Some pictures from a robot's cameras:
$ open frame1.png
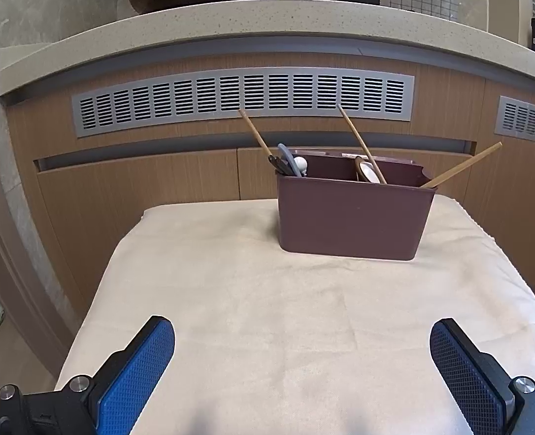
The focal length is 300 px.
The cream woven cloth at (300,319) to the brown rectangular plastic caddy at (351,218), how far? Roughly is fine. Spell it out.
Thirteen centimetres

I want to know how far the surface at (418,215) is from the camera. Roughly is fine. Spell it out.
Thirty-two centimetres

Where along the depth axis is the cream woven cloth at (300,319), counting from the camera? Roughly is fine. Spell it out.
Twenty-nine centimetres

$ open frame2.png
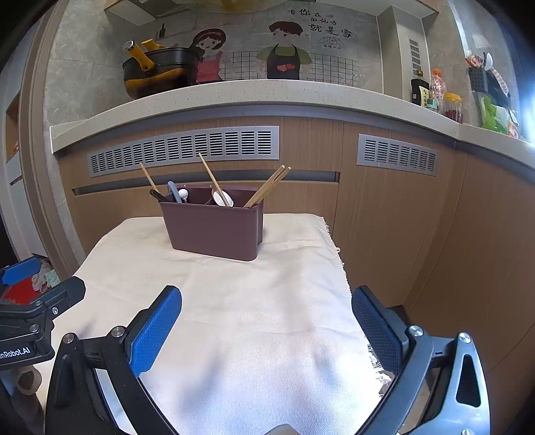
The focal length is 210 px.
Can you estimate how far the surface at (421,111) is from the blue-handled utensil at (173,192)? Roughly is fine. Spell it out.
Sixty-two centimetres

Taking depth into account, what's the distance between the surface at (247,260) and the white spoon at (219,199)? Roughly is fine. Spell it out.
Twelve centimetres

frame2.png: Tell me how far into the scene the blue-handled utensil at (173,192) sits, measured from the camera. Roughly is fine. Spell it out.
Thirty-seven centimetres

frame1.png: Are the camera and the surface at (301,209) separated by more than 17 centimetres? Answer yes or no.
Yes

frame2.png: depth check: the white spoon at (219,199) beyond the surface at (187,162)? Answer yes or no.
No

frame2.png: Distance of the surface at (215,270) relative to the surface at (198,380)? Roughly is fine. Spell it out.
Nineteen centimetres

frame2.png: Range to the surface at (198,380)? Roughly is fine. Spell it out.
Seventeen centimetres

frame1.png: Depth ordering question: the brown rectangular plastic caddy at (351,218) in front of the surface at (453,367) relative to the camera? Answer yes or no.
No

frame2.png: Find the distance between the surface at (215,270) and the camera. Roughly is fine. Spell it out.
Thirty-three centimetres

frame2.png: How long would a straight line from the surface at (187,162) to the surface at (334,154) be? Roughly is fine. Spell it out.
Thirty-six centimetres

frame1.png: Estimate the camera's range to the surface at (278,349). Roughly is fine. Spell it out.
Twenty-six centimetres

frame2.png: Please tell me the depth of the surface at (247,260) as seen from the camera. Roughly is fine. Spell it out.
Thirty-six centimetres

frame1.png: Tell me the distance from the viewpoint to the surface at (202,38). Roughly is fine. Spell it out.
Thirty-nine centimetres

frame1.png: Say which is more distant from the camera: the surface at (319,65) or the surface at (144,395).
The surface at (319,65)

